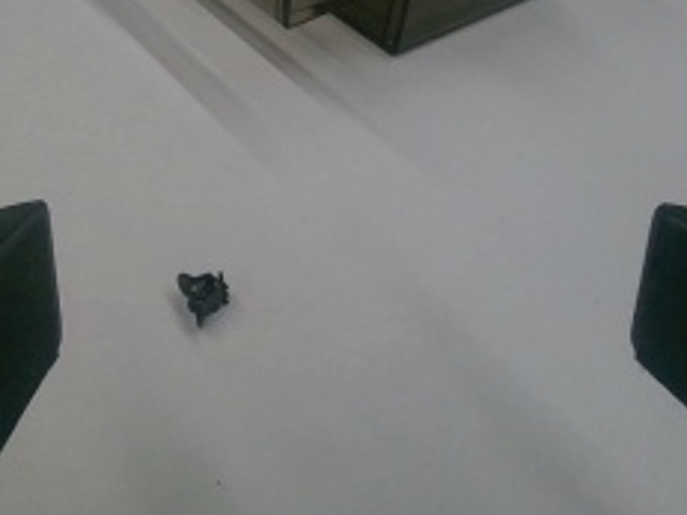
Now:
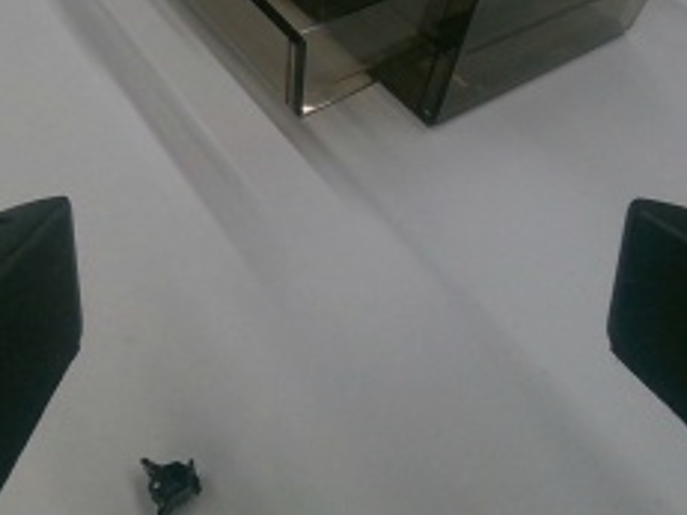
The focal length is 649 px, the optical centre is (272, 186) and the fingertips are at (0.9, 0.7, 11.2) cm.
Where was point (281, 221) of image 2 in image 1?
[274, 121]
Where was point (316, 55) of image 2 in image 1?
out of view
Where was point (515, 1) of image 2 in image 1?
out of view
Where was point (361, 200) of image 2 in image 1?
[341, 108]
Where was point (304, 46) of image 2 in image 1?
out of view
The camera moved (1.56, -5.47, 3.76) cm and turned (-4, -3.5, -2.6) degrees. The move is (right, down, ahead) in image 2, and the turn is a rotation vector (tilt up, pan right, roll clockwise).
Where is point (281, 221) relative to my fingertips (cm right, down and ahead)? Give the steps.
Same point in image 1: (274, 121)
Lens distortion: small
With the camera's turn undone = (274, 121) rotated by (4, 3.5, 2.6) degrees = (318, 76)
Parallax in y = 76 - 221 = -145 px
Pixels from centre = 76 - 186 = -110 px
Depth = (focal length · move down - pixels from centre · move ahead) / parallax = (649 · (-5.47) - (-110) · 3.76) / (-145) = (-3550.03 - (-413.6)) / (-145) = -3136.43 / (-145) = 21.6 cm
Right of the camera = (x - centre x) · depth / focal length = (281 - 272) · 21.6 / 649 = 0.3 cm
Down from the camera = (y - centre y) · depth / focal length = (221 - 186) · 21.6 / 649 = 1.2 cm
Offset = (right, down, depth) - fingertips = (0.3, 1.2, 21.6) - (0.9, 0.7, 11.2) = (-0.6, 0.5, 10.4) cm
If I closed now, would that point be between the fingertips? no
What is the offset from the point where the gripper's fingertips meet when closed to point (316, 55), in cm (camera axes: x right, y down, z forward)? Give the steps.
Same point in image 1: out of view, so can't triangulate
Depth by eye ≈ 19.1 cm
Right of the camera = (x - centre x) · depth / focal length = (316 - 272) · 19.1 / 649 = 1.3 cm
Down from the camera = (y - centre y) · depth / focal length = (55 - 186) · 19.1 / 649 = -3.9 cm
Offset = (right, down, depth) - fingertips = (1.3, -3.9, 19.1) - (0.9, 0.7, 11.2) = (0.4, -4.6, 7.9) cm
If I closed now, would that point be between the fingertips? no
